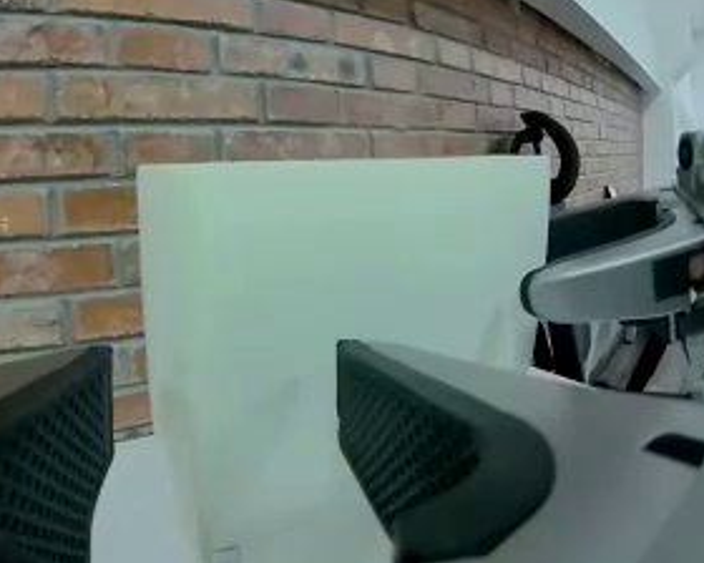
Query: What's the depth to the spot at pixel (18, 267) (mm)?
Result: 279 mm, roughly.
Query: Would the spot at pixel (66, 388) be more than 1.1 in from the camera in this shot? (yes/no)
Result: Yes
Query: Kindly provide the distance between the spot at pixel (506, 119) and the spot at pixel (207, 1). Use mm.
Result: Somewhere around 710 mm.
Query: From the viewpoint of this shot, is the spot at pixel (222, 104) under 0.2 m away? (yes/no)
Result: No
